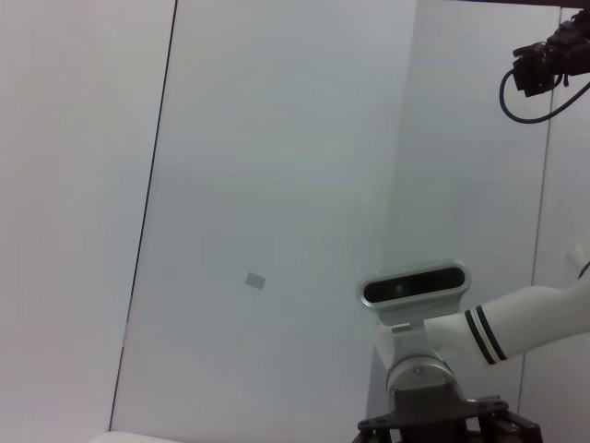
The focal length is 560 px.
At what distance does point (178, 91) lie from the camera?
0.845m

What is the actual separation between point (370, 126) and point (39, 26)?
18.69 inches

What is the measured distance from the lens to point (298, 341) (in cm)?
84.1

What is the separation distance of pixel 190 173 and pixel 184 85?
133mm

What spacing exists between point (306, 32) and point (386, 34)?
0.405ft

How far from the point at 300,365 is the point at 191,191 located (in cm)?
30.8

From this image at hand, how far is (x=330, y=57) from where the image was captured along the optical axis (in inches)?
33.91

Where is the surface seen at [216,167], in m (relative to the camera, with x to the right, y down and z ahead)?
(-0.110, -0.085, 0.847)

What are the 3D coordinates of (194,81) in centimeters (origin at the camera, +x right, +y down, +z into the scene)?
(-14.2, -21.4, 84.8)

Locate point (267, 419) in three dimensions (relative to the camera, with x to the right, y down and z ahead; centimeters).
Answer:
(-3.1, 28.9, 83.4)

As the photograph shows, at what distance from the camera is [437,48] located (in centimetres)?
98.0

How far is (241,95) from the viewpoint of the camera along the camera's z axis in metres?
0.852

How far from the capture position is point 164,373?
0.832 meters

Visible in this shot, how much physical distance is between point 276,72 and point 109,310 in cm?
42.6

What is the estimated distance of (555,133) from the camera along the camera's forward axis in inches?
38.97

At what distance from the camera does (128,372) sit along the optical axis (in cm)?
83.0

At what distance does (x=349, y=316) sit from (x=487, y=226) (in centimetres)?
30.7

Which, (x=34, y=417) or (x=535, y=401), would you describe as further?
(x=535, y=401)

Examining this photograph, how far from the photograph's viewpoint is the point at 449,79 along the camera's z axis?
0.982 m

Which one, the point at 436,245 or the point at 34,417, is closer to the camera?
the point at 34,417
